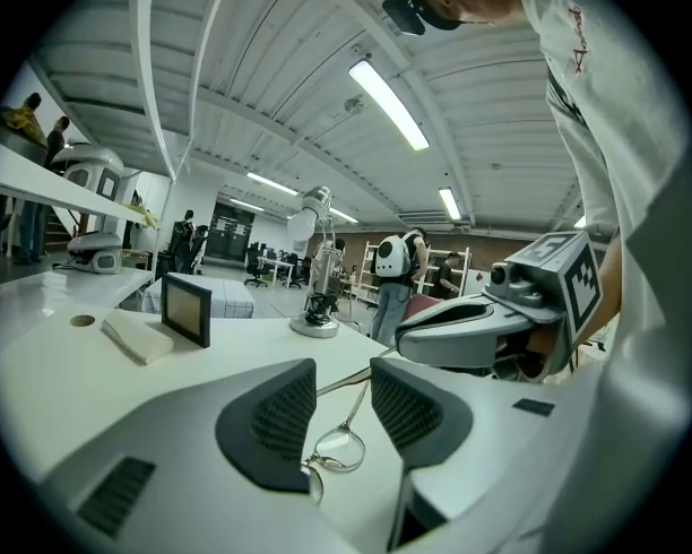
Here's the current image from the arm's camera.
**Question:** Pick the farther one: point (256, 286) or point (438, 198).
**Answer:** point (256, 286)

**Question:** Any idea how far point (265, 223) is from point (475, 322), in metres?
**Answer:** around 5.35 meters

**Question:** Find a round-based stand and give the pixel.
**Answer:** (317, 321)

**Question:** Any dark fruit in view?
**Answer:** nope

